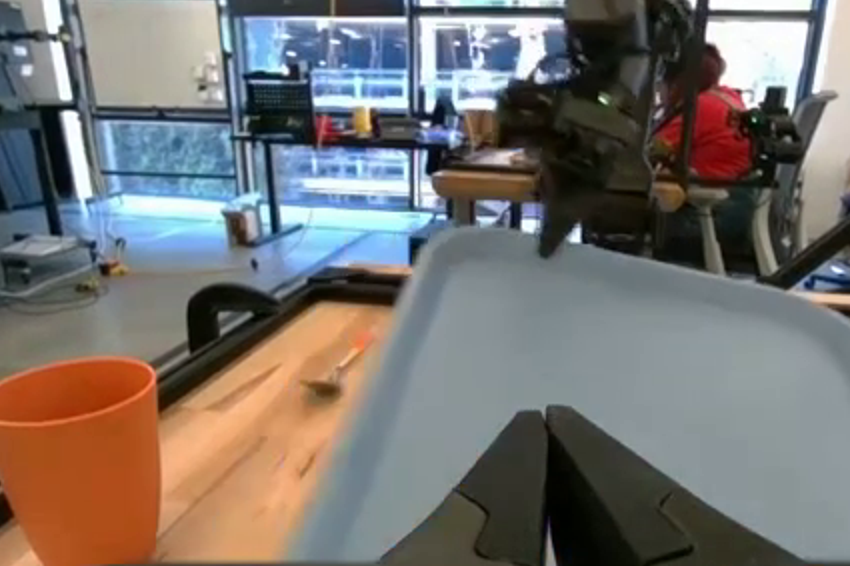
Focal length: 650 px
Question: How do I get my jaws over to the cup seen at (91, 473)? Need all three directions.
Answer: 203 mm to the left, 121 mm down and 173 mm forward in the hand's frame.

